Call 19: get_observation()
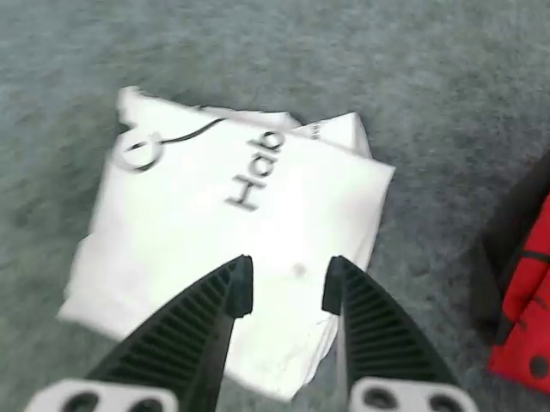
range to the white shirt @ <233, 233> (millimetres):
242
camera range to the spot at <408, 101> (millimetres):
270
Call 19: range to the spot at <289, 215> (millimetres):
242
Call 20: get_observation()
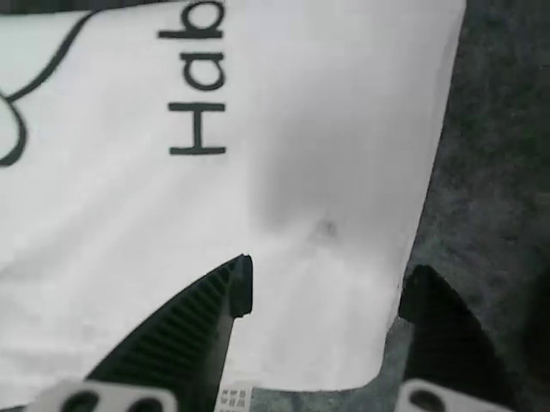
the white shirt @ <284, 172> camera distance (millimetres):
165
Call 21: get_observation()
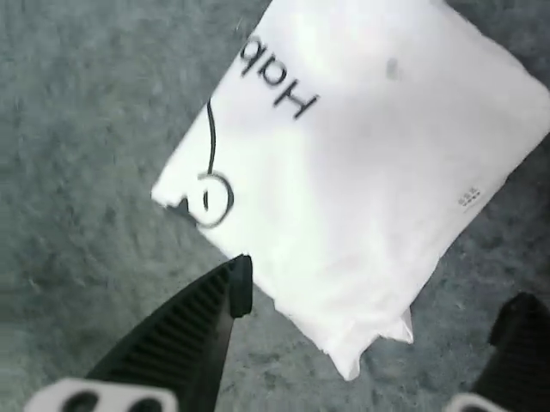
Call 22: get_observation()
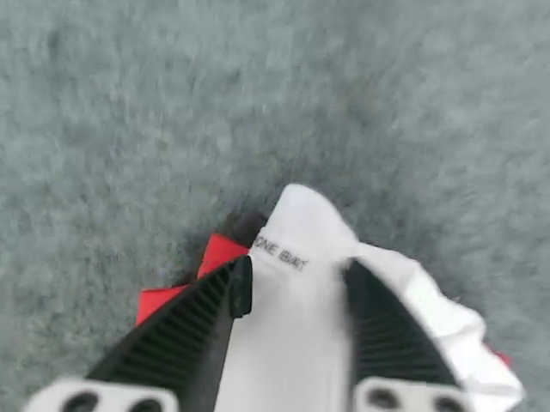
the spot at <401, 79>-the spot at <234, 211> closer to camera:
spot at <234, 211>
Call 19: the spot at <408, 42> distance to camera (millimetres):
281
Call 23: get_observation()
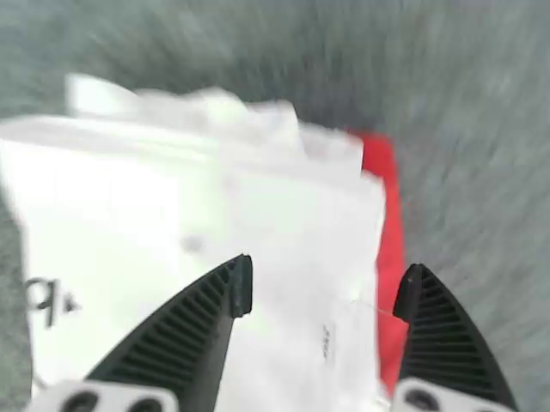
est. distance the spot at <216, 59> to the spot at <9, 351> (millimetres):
199
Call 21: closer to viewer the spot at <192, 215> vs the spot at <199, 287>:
spot at <199, 287>
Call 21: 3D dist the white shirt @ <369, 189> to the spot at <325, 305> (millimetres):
70
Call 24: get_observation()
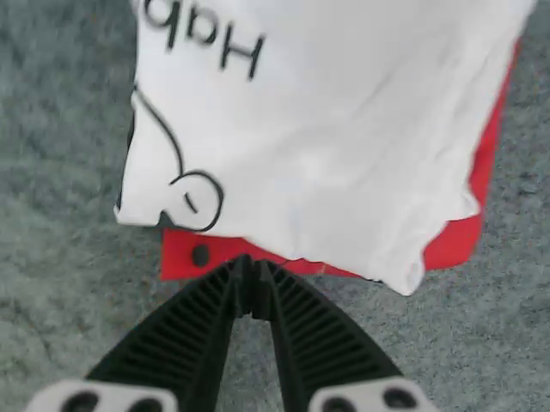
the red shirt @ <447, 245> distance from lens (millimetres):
197
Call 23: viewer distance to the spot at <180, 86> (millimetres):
221
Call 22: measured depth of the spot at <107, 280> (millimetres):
179
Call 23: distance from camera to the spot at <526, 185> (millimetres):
229
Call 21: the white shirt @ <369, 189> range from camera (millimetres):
214
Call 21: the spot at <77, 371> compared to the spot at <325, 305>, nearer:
spot at <325, 305>
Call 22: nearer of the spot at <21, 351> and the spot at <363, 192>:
spot at <21, 351>
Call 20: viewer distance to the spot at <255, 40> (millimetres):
155
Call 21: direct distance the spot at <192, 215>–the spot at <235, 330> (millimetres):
74
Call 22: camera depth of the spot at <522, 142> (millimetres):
241
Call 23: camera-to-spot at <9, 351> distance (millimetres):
211
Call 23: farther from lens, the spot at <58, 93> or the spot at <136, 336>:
spot at <58, 93>
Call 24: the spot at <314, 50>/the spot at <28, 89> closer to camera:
spot at <314, 50>
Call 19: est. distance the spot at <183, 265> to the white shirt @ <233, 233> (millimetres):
37
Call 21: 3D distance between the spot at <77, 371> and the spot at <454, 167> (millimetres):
261
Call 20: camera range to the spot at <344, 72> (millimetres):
156
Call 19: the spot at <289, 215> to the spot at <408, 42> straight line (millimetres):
157
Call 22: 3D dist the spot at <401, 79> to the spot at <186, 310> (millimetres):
187
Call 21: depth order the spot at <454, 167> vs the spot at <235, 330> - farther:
spot at <235, 330>
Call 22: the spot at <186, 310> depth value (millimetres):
103
